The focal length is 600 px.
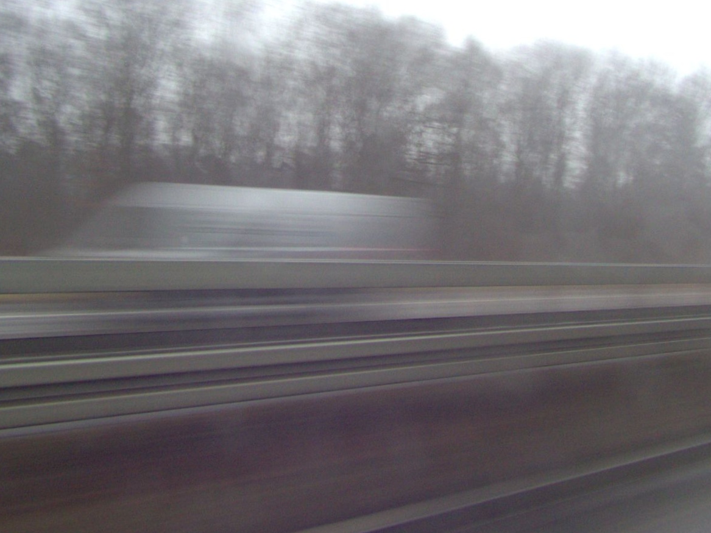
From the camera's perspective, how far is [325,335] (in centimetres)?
471

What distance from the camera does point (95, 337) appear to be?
3804 mm

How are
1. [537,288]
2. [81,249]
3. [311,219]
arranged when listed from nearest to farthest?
[81,249], [537,288], [311,219]

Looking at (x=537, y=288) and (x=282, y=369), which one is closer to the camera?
(x=282, y=369)

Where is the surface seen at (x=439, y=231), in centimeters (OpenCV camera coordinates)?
(189, -76, 1356)

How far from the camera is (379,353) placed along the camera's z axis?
4.16 m

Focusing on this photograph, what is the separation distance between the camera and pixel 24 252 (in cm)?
317

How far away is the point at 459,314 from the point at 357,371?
6.23 feet

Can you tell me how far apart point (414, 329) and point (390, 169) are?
40.3 metres

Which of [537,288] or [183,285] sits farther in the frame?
[537,288]

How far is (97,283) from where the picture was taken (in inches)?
130

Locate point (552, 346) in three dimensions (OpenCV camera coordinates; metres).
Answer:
(1.64, 0.63, 5.09)

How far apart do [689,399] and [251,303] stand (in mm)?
3910

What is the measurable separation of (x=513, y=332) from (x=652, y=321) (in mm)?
1890

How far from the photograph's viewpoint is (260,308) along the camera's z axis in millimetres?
4057

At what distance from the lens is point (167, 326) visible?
13.4 ft

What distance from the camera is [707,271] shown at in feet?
22.0

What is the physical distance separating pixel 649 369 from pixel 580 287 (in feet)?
3.92

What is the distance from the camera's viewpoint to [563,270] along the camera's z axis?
217 inches

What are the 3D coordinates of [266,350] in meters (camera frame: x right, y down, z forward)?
(-0.55, 0.50, 3.71)

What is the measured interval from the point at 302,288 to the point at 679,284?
448 cm

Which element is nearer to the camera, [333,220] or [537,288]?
[537,288]

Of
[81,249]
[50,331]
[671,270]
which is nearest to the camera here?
[81,249]
